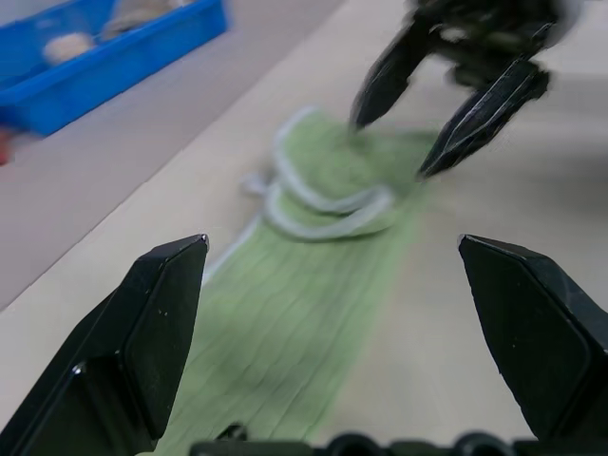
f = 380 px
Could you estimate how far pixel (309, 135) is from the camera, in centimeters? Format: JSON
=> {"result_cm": 32.5}
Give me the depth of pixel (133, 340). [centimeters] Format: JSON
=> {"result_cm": 6.0}
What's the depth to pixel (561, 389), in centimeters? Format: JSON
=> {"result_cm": 6.5}
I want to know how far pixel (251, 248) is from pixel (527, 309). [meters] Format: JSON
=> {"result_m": 0.194}
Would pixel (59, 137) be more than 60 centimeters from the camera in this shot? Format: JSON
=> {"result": false}
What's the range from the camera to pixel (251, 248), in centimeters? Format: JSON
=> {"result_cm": 25.1}
